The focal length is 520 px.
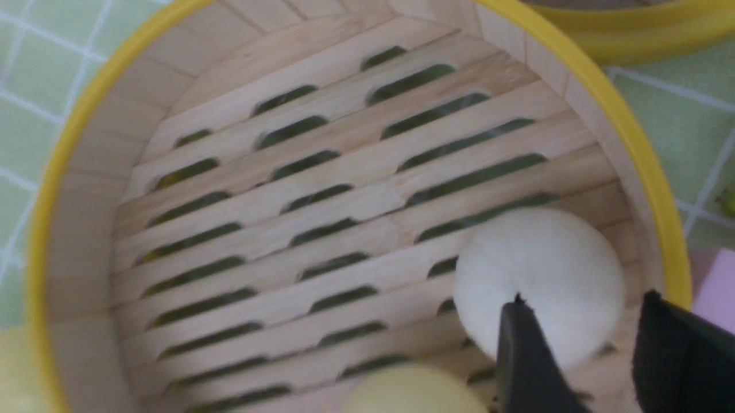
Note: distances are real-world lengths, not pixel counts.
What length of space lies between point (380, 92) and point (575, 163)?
7.7 centimetres

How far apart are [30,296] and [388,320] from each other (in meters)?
0.133

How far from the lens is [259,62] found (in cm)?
21.1

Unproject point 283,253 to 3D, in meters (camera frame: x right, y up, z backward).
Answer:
(-0.038, -0.015, -0.209)

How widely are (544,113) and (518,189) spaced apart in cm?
2.7

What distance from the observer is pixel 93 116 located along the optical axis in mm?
193

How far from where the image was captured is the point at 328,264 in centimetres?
20.6

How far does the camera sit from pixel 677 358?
0.092 metres

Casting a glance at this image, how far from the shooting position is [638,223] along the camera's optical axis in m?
0.172

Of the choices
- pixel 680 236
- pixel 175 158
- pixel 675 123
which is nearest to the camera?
pixel 680 236

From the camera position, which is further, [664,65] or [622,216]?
[664,65]

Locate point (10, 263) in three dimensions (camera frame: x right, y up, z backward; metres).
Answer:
(-0.196, -0.025, -0.279)

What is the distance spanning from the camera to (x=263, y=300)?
21.1 cm

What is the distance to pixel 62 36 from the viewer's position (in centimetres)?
27.5

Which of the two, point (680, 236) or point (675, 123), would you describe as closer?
point (680, 236)

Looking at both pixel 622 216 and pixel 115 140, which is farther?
pixel 115 140

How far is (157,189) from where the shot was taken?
0.227 metres

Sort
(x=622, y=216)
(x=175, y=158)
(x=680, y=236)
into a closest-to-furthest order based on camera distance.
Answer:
1. (x=680, y=236)
2. (x=622, y=216)
3. (x=175, y=158)

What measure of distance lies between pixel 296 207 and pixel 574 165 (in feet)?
0.350

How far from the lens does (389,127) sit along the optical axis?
0.200 meters

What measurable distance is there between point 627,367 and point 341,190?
0.391 feet

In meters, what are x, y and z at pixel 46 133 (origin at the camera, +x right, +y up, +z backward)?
(-0.175, 0.044, -0.276)

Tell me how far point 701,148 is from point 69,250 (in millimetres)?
244
